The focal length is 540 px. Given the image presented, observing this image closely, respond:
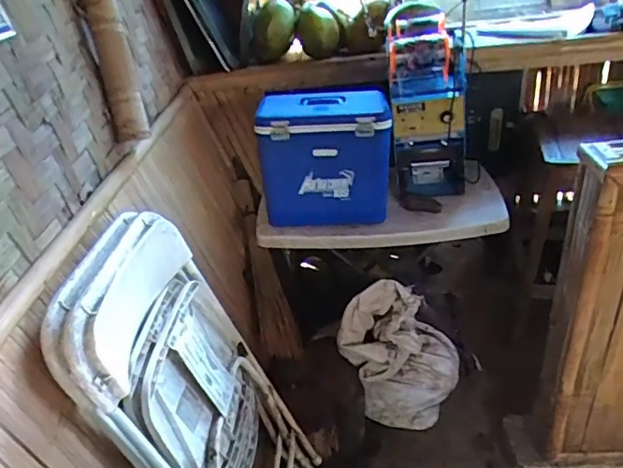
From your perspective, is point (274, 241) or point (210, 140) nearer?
point (274, 241)

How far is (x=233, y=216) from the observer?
5.739 ft

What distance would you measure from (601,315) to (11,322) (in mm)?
1155

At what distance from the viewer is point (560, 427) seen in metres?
1.402

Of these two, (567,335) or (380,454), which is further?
(380,454)

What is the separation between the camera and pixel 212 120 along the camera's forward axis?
184.4 centimetres

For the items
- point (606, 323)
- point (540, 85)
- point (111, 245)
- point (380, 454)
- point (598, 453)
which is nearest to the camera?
point (111, 245)

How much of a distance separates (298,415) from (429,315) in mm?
619

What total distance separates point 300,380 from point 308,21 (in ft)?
4.082

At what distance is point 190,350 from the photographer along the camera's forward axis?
40.58 inches

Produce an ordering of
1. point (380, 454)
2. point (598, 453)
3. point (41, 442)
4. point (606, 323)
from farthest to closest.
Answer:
point (380, 454)
point (598, 453)
point (606, 323)
point (41, 442)

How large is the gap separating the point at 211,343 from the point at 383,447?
76.7cm

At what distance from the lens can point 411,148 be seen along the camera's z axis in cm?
164.6

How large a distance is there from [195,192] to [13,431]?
939 mm

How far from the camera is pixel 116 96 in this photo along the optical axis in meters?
1.263

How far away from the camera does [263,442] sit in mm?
1438

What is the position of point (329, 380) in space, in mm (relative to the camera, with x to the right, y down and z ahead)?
(55, 443, 1620)

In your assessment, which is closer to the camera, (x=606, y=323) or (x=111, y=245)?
(x=111, y=245)

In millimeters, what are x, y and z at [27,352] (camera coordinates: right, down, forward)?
(-432, 180, 814)

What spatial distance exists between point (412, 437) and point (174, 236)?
102.0 centimetres

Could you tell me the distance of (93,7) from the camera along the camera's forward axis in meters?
1.238

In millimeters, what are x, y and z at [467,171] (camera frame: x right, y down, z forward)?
(493, -197, 1694)

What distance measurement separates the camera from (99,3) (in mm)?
1225
